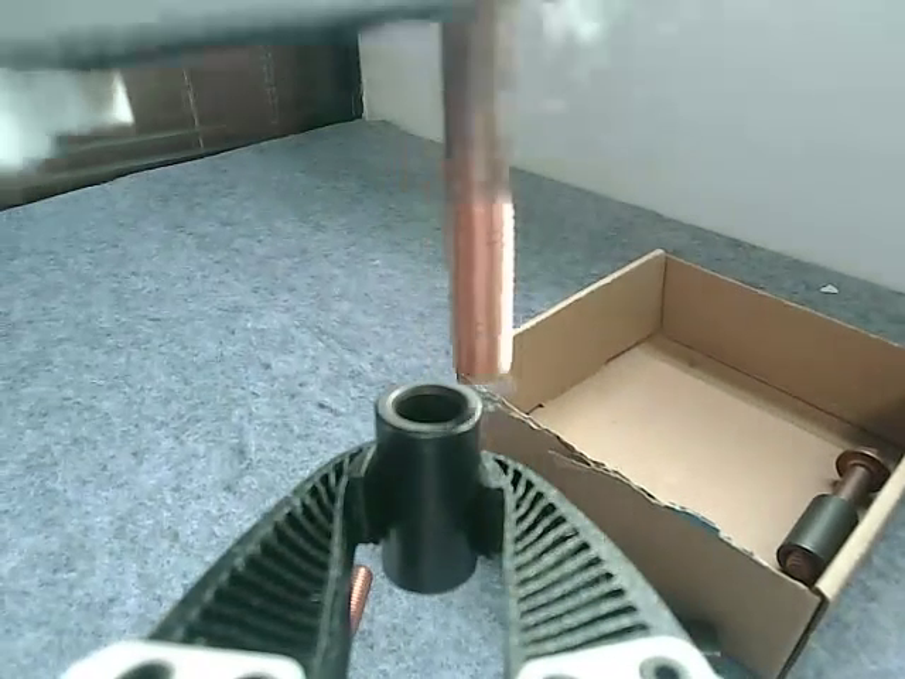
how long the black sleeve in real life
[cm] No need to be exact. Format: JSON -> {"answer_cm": 4}
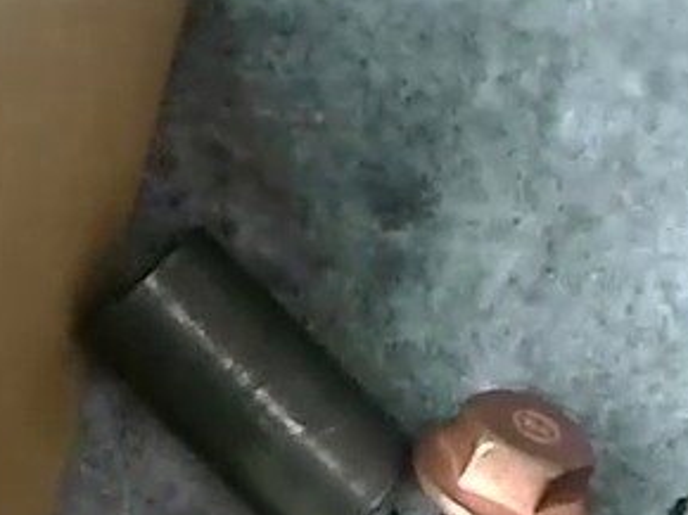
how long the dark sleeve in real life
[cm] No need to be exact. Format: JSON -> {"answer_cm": 3}
